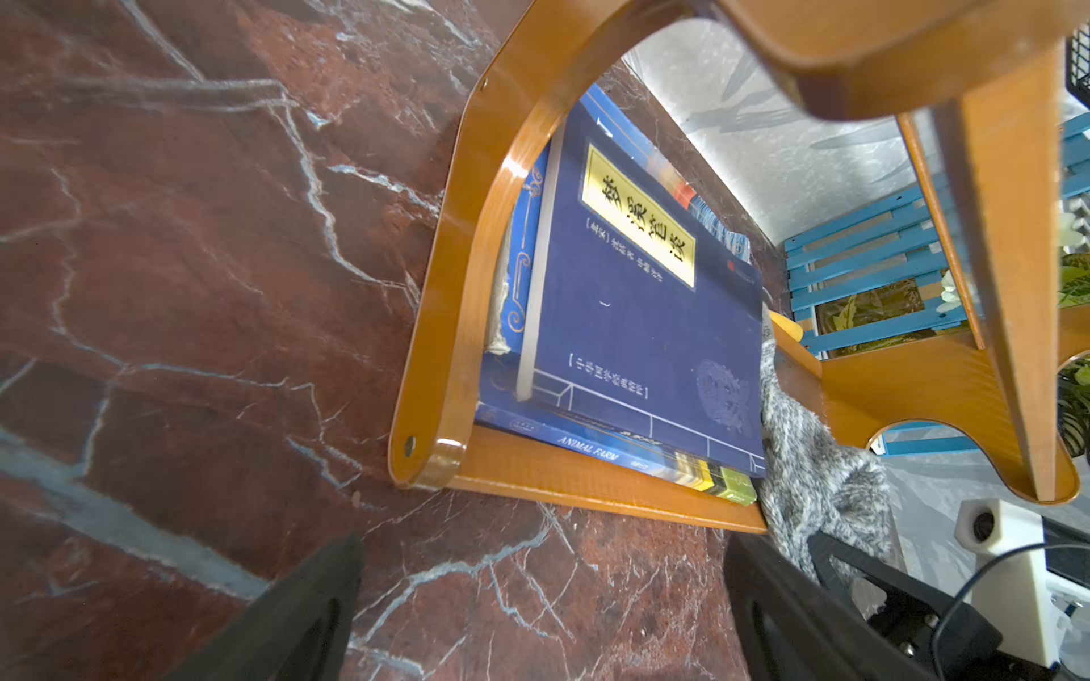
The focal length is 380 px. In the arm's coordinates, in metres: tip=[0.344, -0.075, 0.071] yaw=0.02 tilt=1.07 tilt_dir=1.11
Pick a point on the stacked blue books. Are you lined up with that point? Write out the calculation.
Stacked blue books: pixel (636, 306)
Where the gripper would land, going straight down: (432, 544)
Gap right in the image ~ 0.063 m
Gap up in the image ~ 0.092 m
Image right, in the arm's axes = (cos(yaw), sin(yaw)) = (cos(0.02), sin(0.02)) = (1.000, 0.020)
Image up, in the arm's axes = (-sin(yaw), cos(yaw)) = (-0.020, 1.000)
Move = gap right * image right + gap up * image up = 0.063 * (1.000, 0.020) + 0.092 * (-0.020, 1.000) = (0.061, 0.093) m
Goal = tip + move = (0.344, -0.075) + (0.061, 0.093) = (0.405, 0.018) m
Distance to move = sqrt(0.061**2 + 0.093**2) = 0.111 m
Lined up (within 0.02 m)? 0.111 >= 0.02, so no
